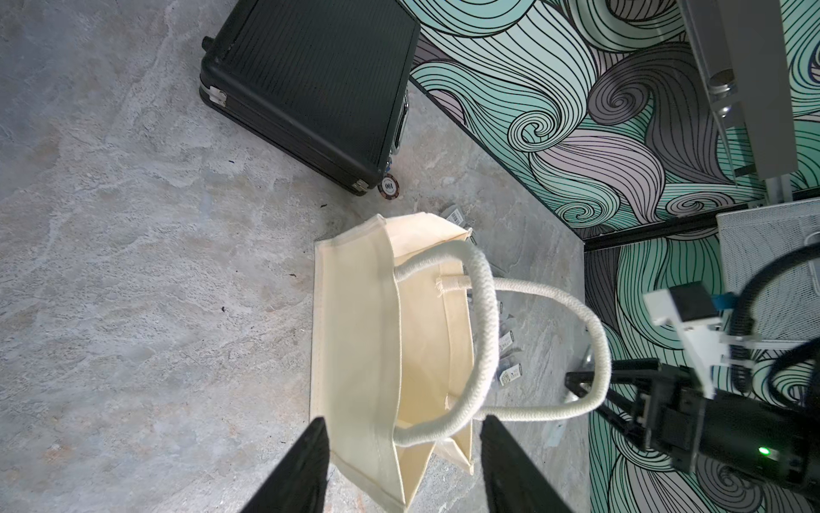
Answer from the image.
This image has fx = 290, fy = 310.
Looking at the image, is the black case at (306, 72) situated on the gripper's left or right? left
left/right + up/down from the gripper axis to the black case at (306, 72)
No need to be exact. left: 0.12 metres / up: 0.12 metres
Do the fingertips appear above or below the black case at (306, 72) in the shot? below
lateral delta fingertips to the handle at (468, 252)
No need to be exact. right: 0.04 metres
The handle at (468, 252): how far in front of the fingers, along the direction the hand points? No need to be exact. around 0.09 metres
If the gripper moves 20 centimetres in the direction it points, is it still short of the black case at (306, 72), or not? yes
